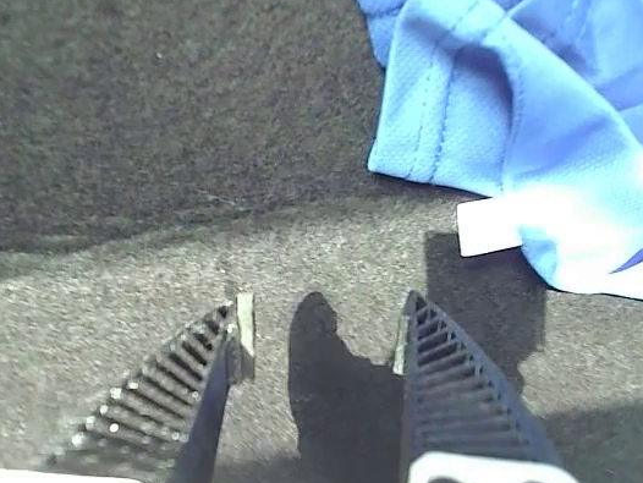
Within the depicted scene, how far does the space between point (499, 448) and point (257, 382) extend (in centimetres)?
9.9

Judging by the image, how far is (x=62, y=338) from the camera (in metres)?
0.163

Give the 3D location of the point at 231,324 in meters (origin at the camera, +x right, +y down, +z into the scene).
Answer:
(-0.021, 0.019, 0.126)

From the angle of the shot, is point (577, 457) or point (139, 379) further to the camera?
point (577, 457)

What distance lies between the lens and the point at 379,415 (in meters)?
0.178

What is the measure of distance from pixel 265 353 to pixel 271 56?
86 millimetres

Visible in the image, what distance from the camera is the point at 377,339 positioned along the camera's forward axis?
0.169m

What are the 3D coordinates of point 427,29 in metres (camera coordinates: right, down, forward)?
(0.026, -0.053, 0.139)

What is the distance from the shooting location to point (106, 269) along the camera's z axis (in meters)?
0.157

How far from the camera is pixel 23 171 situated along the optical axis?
0.146 metres

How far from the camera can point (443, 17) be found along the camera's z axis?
0.137 meters

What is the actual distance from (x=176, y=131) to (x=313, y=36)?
43mm

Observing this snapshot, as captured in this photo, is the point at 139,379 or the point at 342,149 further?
the point at 342,149

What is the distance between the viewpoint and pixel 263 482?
184 mm

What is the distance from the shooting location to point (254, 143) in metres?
0.148

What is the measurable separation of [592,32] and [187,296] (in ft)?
0.427

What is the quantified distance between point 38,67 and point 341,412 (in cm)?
13.1

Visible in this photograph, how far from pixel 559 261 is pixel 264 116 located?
3.68 inches

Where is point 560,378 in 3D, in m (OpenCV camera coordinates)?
(0.073, 0.042, 0.175)

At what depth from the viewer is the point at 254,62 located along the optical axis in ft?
0.462
